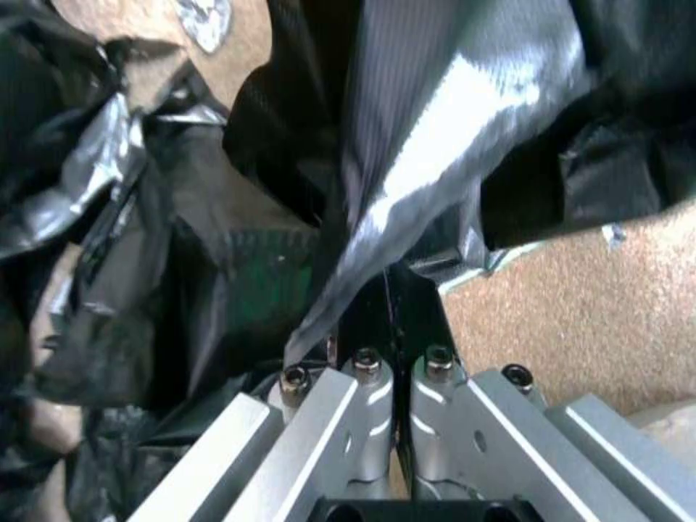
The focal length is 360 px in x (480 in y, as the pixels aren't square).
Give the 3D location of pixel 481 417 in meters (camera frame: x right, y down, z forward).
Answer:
(0.030, 0.026, 0.082)

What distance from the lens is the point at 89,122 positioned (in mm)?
291

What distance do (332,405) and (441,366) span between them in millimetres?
32

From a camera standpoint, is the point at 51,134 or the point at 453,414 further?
the point at 51,134

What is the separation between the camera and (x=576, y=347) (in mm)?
334

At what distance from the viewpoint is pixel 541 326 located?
33.5 centimetres

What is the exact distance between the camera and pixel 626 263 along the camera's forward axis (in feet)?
1.121

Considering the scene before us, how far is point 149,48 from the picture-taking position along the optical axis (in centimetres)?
35.5

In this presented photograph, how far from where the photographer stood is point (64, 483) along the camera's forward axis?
28.1 cm

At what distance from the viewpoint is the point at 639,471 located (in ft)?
0.225

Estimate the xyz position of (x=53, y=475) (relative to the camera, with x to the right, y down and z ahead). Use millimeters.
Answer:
(-239, 126, 284)

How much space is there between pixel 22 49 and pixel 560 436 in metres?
0.336

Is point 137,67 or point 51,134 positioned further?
point 137,67

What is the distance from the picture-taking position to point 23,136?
0.807 feet

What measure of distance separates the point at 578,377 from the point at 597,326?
1.60 inches

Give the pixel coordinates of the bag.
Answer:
(435, 146)

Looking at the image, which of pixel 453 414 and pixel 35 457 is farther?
pixel 35 457

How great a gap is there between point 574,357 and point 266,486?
1.145ft
